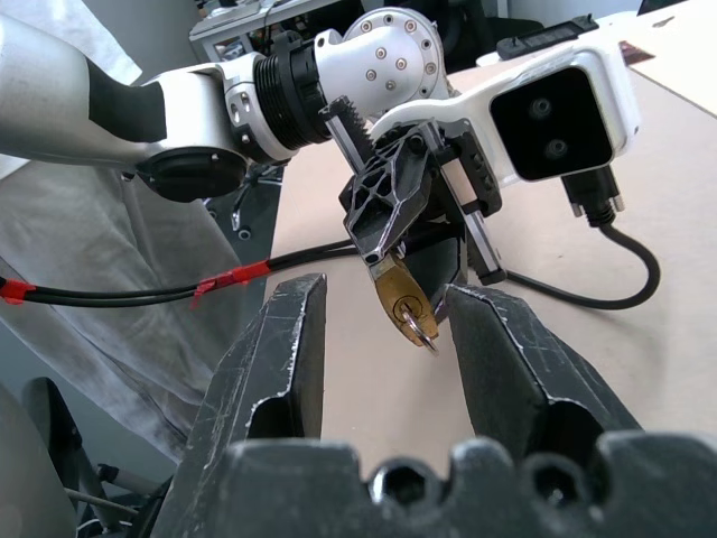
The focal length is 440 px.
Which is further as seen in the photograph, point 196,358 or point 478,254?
point 196,358

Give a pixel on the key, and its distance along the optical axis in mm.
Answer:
(420, 326), 114 mm

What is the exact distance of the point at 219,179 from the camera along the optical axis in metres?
0.28

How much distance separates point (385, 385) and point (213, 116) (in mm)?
191

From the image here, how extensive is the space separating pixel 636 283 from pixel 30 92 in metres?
0.34

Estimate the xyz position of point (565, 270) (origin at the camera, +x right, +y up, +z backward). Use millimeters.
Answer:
(135, -3, -284)

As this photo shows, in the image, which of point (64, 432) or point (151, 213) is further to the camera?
point (151, 213)

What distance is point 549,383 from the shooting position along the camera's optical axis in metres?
0.06

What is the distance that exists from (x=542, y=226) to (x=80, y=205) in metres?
0.55

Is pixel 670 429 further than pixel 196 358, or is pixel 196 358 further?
pixel 196 358

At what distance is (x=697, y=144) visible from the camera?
0.34 meters

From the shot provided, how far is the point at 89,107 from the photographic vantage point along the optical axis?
0.23 meters

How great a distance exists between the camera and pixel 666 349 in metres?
0.23

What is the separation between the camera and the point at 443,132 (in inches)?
7.01

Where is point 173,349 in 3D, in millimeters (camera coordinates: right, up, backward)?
(-292, -135, -708)

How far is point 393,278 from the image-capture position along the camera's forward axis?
0.11 meters

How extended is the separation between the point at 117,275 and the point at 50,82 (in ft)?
1.49

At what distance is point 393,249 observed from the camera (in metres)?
0.12
